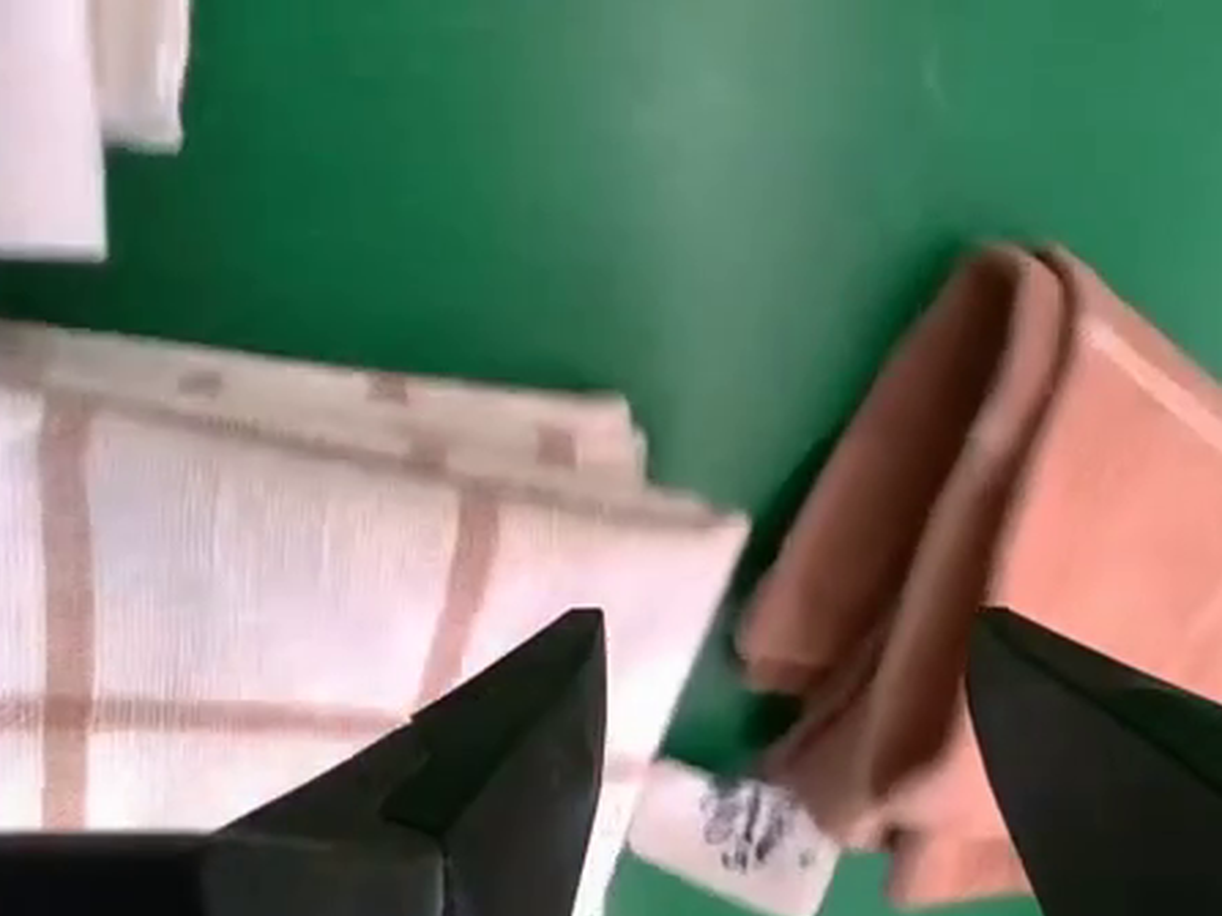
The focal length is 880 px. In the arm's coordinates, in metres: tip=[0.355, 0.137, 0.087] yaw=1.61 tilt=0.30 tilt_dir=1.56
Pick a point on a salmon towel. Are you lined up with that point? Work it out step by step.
Salmon towel: pixel (1114, 548)
Going straight down, the gripper lands at: (690, 503)
Gap right in the image ≈ 0.094 m
Gap up in the image ≈ -0.022 m
Image right, in the arm's axes = (cos(yaw), sin(yaw)) = (cos(1.61), sin(1.61)) = (-0.039, 0.999)
Image up, in the arm's axes = (-sin(yaw), cos(yaw)) = (-0.999, -0.039)
Move = gap right * image right + gap up * image up = 0.094 * (-0.039, 0.999) + (-0.022) * (-0.999, -0.039) = (0.018, 0.095) m
Goal = tip + move = (0.355, 0.137) + (0.018, 0.095) = (0.373, 0.232) m
Length of the move = sqrt(0.018^2 + 0.095^2) = 0.097 m
Lined up (within 0.02 m)? 0.097 >= 0.02, so no
